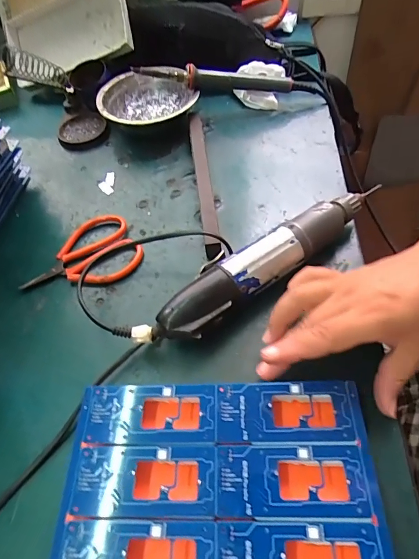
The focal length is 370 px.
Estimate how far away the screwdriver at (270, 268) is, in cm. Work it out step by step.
Edge pixels: (161, 339), (380, 184)
Real size across the line of sight ≈ 23.5 cm
Size in pixels = sqrt((380 - 161)^2 + (339 - 184)^2) = 268 px
Distance from the camera = focal length * real size / size in pixels = 370 * 23.5 / 268 = 32.4 cm
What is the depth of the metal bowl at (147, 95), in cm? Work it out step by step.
Edge pixels: (97, 92), (189, 109)
Real size across the line of sight ≈ 11.9 cm
Size in pixels = sqrt((189 - 97)^2 + (109 - 92)^2) = 94 px
Distance from the camera = focal length * real size / size in pixels = 370 * 11.9 / 94 = 46.8 cm
